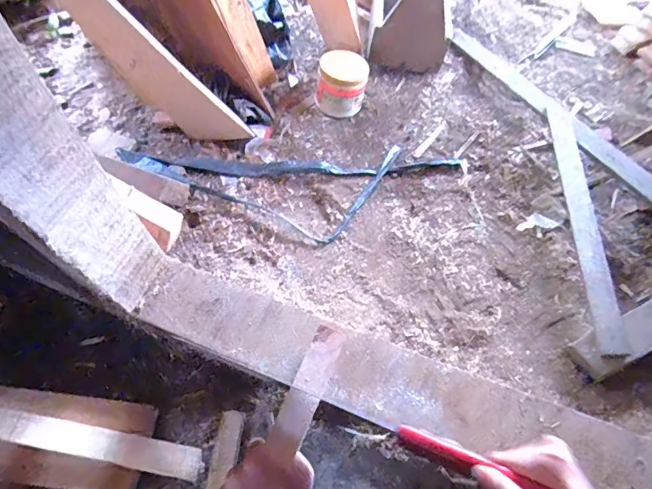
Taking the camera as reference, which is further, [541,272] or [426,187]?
[426,187]

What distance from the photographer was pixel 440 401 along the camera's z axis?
0.489m

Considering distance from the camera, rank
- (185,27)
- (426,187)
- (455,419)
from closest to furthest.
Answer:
(455,419), (185,27), (426,187)

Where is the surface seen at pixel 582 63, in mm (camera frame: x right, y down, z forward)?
(617, -435, 1056)

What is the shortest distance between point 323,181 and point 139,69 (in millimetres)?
355

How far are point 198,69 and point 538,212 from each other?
2.220 ft

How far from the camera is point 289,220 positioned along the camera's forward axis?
76.8 cm

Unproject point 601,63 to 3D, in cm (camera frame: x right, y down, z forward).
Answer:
(65.8, -43.1, 104.7)

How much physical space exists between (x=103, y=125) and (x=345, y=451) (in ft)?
2.407

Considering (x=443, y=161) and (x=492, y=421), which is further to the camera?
(x=443, y=161)

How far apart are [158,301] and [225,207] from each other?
0.244 metres

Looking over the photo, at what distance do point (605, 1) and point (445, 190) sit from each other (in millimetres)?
862

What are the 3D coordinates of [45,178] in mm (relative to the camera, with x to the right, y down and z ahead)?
(-236, -55, 370)

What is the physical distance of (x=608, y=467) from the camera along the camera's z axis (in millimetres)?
455

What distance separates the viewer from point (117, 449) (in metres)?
0.493

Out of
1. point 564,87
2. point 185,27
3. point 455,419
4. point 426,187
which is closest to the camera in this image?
point 455,419

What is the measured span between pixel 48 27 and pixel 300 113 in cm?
65.4

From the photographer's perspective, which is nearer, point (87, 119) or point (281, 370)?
point (281, 370)

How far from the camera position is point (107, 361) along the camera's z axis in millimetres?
600

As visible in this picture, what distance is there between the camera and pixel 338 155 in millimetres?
865

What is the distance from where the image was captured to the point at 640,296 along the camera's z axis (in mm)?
728

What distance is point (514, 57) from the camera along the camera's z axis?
107.5 centimetres

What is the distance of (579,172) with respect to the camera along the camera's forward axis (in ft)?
2.585
